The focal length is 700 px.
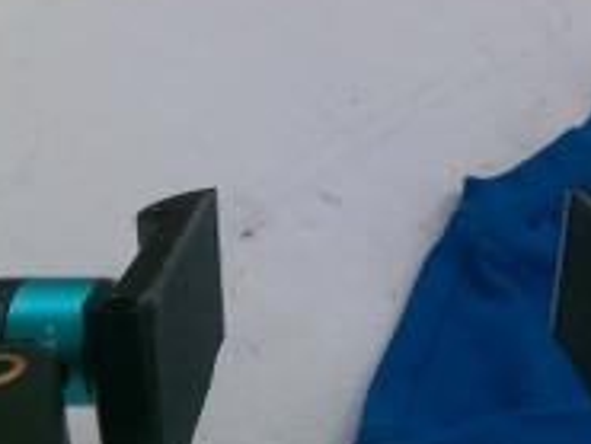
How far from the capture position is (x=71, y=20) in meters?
0.289

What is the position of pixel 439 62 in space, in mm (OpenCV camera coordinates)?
(62, -69, 297)

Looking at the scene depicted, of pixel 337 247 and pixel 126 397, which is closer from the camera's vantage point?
pixel 126 397

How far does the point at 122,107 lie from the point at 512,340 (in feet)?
0.515

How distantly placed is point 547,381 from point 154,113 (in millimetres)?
161

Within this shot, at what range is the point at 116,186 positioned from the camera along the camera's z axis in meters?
0.227

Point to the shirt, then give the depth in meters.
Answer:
(483, 381), 0.186 meters

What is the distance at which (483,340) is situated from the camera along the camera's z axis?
0.195m

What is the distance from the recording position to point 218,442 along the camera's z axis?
0.170 m

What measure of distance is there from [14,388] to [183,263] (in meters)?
0.027

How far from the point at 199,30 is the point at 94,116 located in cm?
6.9

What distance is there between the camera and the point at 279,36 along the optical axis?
0.297 m

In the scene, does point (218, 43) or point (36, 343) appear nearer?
point (36, 343)

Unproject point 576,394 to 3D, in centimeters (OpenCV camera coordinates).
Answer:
(7.8, 4.8, 18.7)

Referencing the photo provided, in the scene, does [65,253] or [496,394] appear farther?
[65,253]

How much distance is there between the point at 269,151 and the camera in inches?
9.67

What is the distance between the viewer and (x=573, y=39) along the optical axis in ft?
1.063

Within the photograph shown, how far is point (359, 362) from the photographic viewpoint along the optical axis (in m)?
0.190
